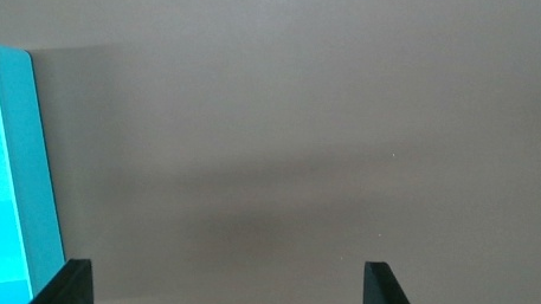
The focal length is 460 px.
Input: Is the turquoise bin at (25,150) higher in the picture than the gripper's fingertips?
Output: yep
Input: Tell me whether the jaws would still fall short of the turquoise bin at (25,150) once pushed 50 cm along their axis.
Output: nope
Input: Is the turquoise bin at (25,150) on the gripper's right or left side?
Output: left
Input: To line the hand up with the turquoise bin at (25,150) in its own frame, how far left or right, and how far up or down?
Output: left: 26.1 cm / down: 3.3 cm
